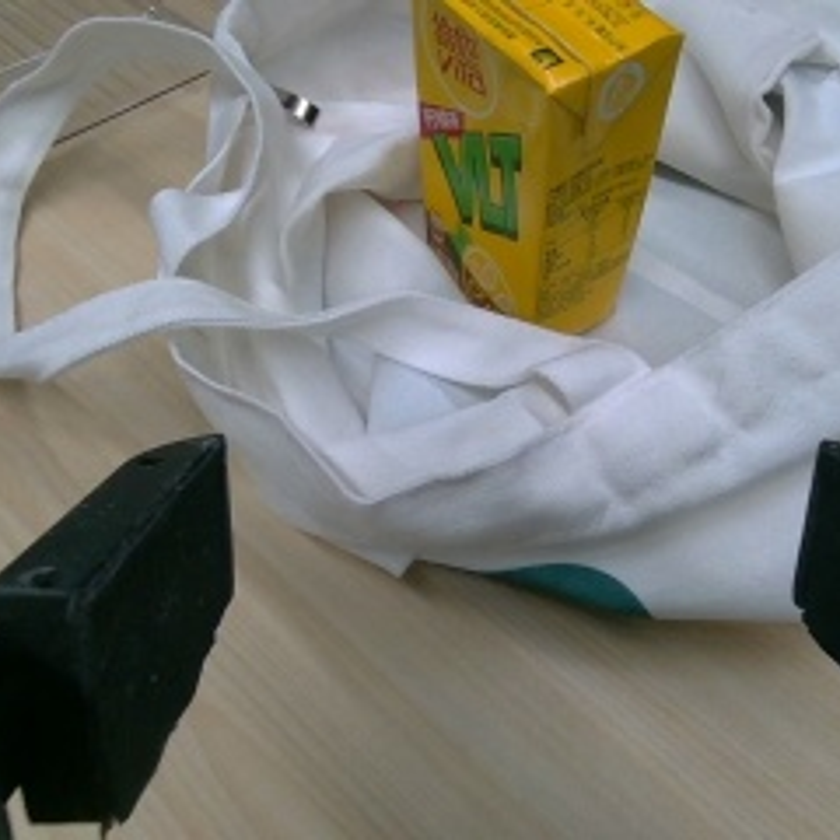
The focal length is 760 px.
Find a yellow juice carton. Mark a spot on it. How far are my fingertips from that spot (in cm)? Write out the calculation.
Where the fingertips would meet: at (500, 464), depth ~ 11.2 cm
Yellow juice carton: at (540, 71), depth ~ 17.2 cm
Ahead = object depth - fingertip depth = 17.2 - 11.2 = 6.0 cm
Right of the fingertips ~ 1.4 cm
Down from the fingertips ~ -8.6 cm
Total distance = sqrt(ahead**2 + right**2 + down**2) = sqrt(6.0**2 + 1.4**2 + (-8.6)**2) = 10.6 cm
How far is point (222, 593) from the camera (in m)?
0.094
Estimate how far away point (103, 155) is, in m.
0.311
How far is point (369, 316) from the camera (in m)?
0.216
